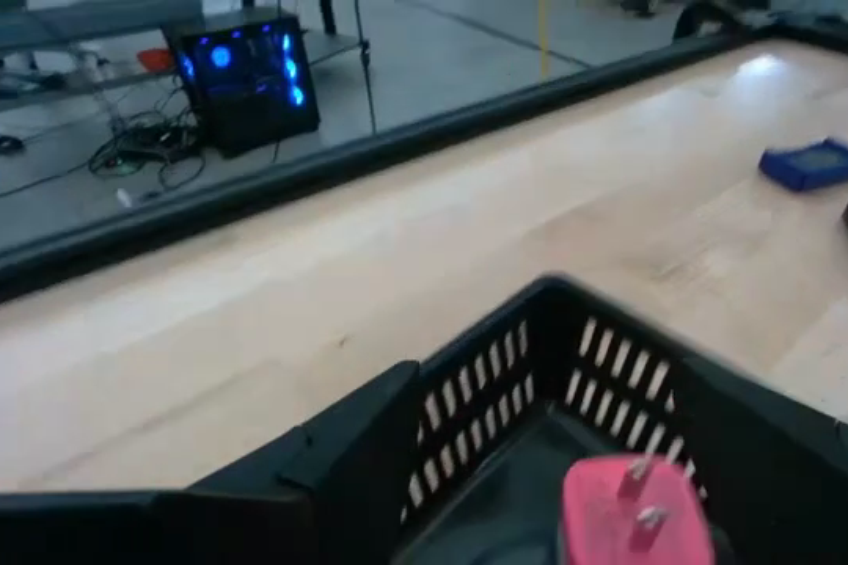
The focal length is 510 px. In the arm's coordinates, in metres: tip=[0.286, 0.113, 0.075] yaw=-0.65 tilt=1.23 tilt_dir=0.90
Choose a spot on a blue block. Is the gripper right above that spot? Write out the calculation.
Blue block: pixel (828, 164)
Going straight down, the gripper lands at: (513, 547)
Error right in the picture: about 0.208 m
Error up in the picture: about 0.234 m
Picture right, in the arm's axes = (cos(yaw), sin(yaw)) = (cos(-0.65), sin(-0.65)) = (0.796, -0.605)
Picture up, in the arm's axes = (-sin(yaw), cos(yaw)) = (0.605, 0.796)
Move = error right * picture right + error up * picture up = 0.208 * (0.796, -0.605) + 0.234 * (0.605, 0.796) = (0.307, 0.060) m
Goal = tip + move = (0.286, 0.113) + (0.307, 0.060) = (0.593, 0.173) m
Length of the move = sqrt(0.307^2 + 0.060^2) = 0.313 m
Lined up (within 0.02 m)? 0.313 >= 0.02, so no
